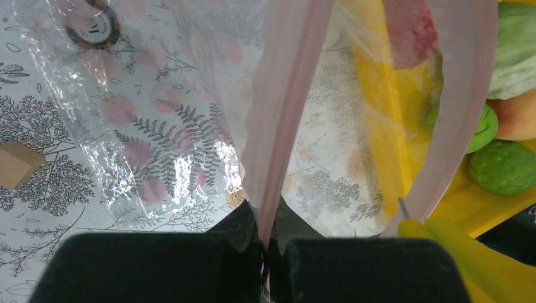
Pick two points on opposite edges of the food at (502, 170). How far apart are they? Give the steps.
True size ~ 6.9 cm
Edges: (502, 141), (502, 194)
Apparent size = 194 - 141 = 53 px
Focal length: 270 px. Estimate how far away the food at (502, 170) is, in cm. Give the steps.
Depth = focal length * true size / apparent size = 270 * 6.9 / 53 = 35.2 cm
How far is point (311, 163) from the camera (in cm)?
31.0
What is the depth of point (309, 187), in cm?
31.7
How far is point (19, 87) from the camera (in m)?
0.21
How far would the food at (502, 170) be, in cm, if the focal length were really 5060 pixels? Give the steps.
Depth = focal length * true size / apparent size = 5060 * 6.9 / 53 = 658.8 cm
